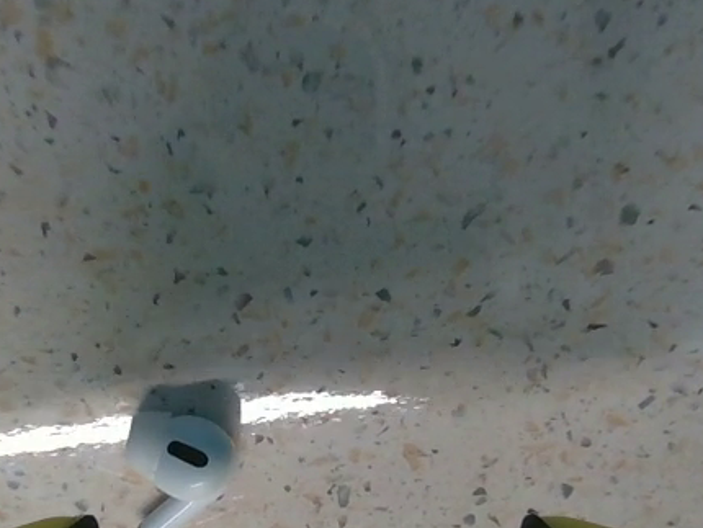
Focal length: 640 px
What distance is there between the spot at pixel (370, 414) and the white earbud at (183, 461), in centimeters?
3.7
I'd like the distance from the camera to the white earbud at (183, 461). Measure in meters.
0.108
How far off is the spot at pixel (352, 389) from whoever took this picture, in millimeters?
123
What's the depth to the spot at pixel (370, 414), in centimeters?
12.5
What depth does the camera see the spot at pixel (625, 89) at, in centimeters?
11.5
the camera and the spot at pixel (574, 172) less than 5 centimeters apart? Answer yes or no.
no
